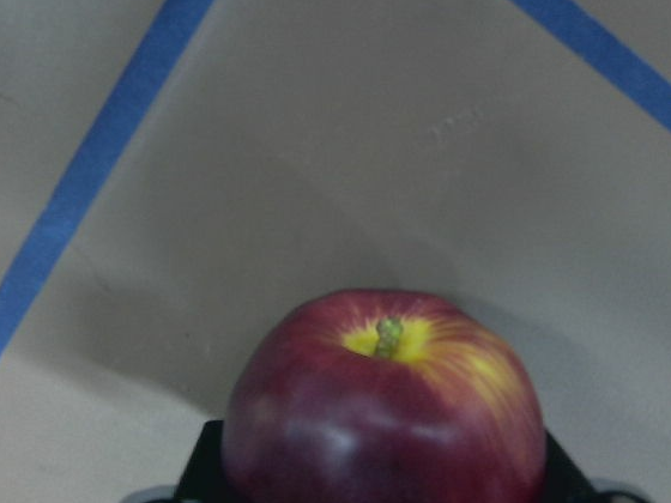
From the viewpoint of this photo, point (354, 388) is 12.3 cm away.
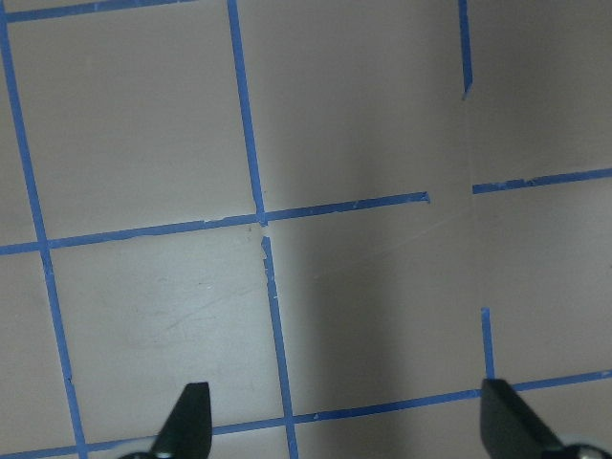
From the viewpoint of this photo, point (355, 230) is 49.2 cm away.
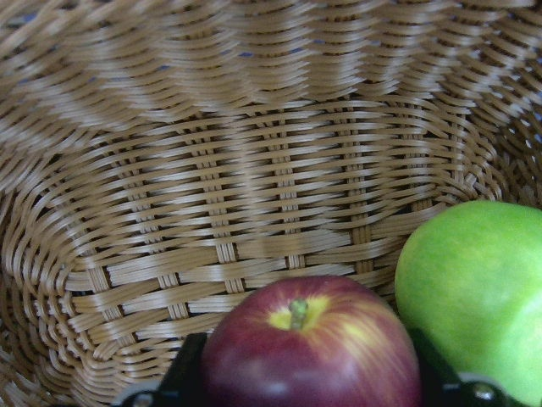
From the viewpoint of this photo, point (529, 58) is 15.5 cm away.
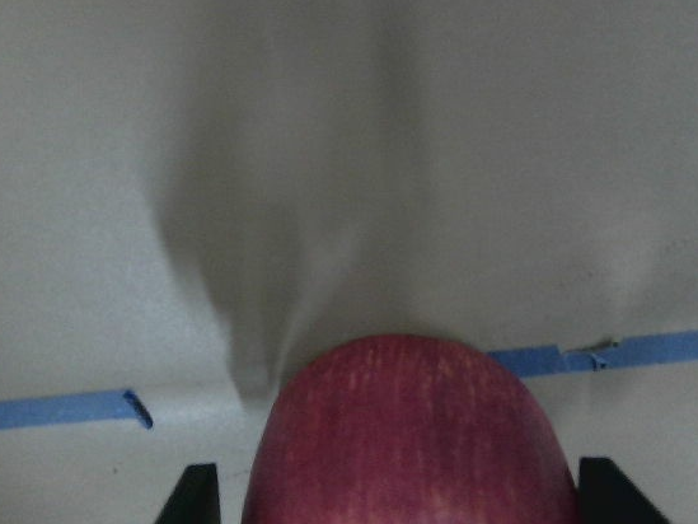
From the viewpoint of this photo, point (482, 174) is 12.6 cm away.
